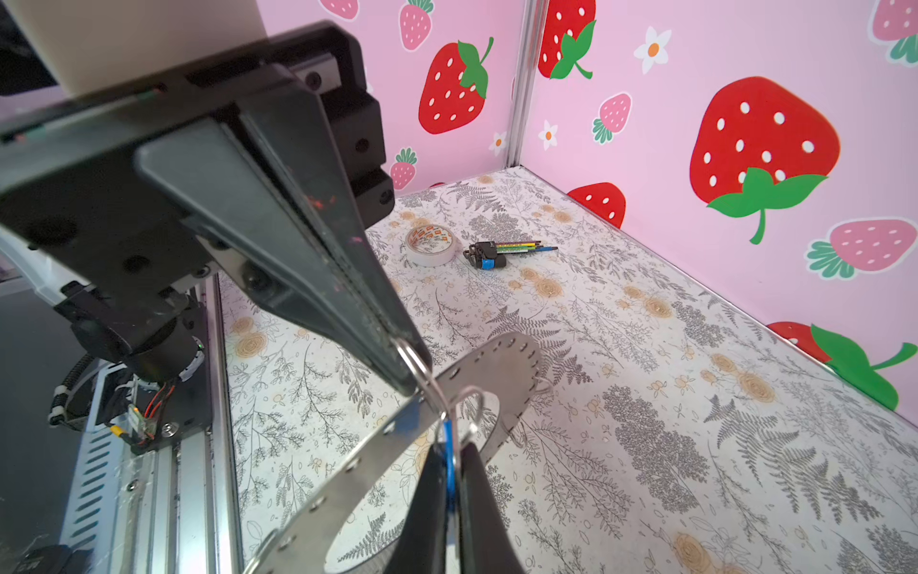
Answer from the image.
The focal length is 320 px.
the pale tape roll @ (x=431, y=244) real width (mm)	91
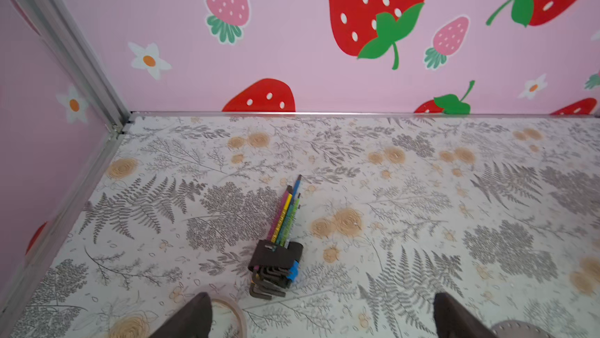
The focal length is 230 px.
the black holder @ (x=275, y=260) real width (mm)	58
